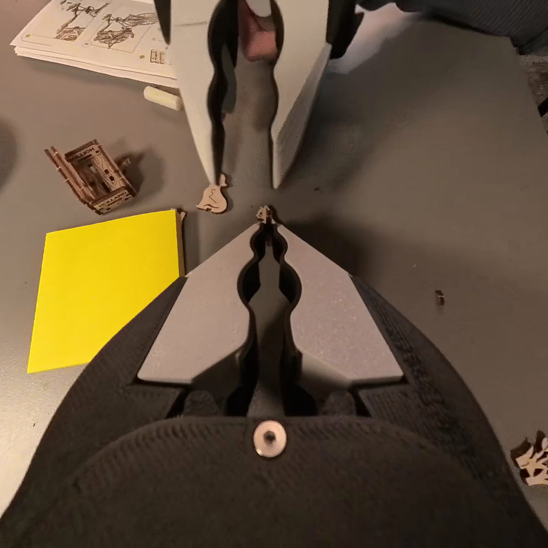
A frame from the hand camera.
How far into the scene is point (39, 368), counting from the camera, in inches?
5.4 inches
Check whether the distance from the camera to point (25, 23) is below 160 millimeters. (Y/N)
N
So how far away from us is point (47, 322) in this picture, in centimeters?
14.3 centimeters
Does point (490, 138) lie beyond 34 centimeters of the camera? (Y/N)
N
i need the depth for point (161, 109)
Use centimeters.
19.1 centimeters
